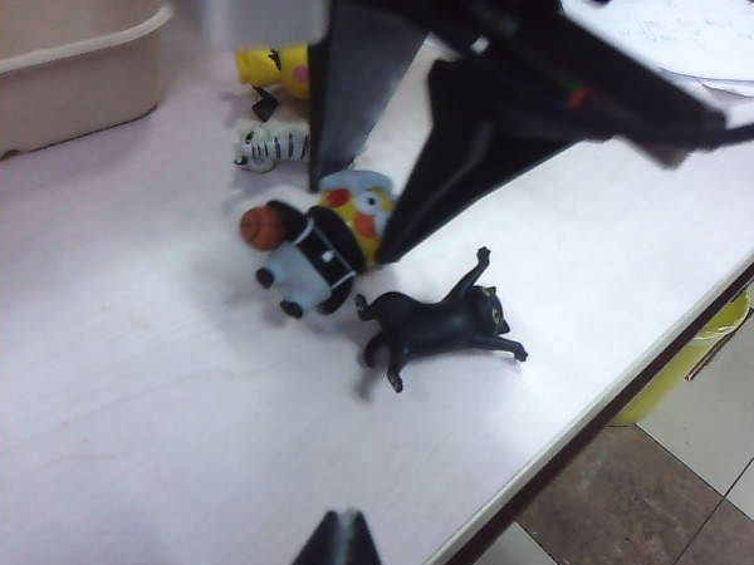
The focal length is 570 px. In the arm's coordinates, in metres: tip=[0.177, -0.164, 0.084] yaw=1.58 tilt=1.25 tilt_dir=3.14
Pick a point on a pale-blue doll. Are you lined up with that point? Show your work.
Pale-blue doll: pixel (319, 246)
Going straight down, the gripper lands: below the picture
Gap right in the picture ~ -0.019 m
Gap up in the picture ~ 0.111 m
Picture right, in the arm's axes = (cos(yaw), sin(yaw)) = (cos(1.58), sin(1.58)) = (-0.009, 1.000)
Picture up, in the arm's axes = (-sin(yaw), cos(yaw)) = (-1.000, -0.009)
Move = gap right * picture right + gap up * picture up = -0.019 * (-0.009, 1.000) + 0.111 * (-1.000, -0.009) = (-0.111, -0.020) m
Goal = tip + move = (0.177, -0.164) + (-0.111, -0.020) = (0.066, -0.184) m
Distance to move = sqrt((-0.111)**2 + (-0.020)**2) = 0.113 m
Lined up (within 0.02 m)? 0.113 >= 0.02, so no
